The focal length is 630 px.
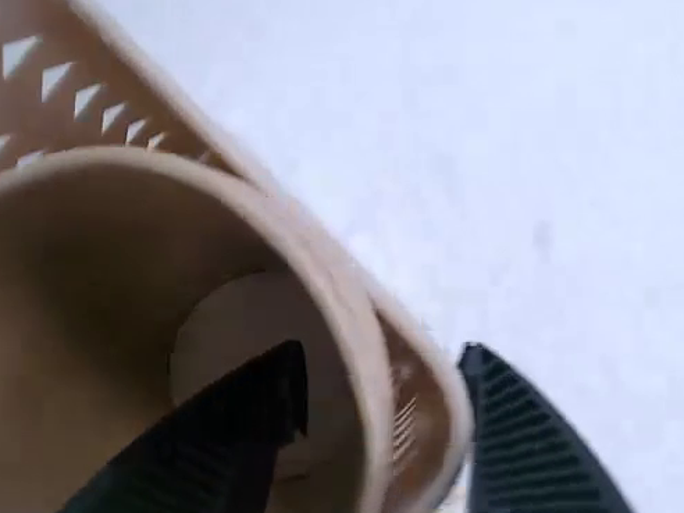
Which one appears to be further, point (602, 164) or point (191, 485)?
point (602, 164)

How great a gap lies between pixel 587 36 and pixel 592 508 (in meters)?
0.215

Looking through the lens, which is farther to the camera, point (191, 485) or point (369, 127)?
point (369, 127)

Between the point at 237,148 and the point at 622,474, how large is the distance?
200 mm

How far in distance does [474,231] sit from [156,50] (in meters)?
0.163

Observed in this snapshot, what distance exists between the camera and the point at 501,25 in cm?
25.6

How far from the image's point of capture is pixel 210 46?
28.0 centimetres

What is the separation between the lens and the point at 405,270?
25.4cm

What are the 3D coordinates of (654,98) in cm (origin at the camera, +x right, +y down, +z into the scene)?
(12.0, -6.1, 24.2)

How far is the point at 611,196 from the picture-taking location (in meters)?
0.241

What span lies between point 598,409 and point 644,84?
0.413 ft

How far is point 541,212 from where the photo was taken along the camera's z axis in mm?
246

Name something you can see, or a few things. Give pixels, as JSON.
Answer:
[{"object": "basket wall", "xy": [423, 388]}, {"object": "top paper cup", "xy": [95, 348]}]

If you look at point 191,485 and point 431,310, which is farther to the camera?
point 431,310

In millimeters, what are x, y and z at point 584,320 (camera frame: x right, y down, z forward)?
(92, 24, 238)

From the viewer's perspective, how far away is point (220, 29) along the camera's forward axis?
280 millimetres

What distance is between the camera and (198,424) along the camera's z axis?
0.104 m

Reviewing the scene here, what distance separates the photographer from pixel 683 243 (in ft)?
0.769
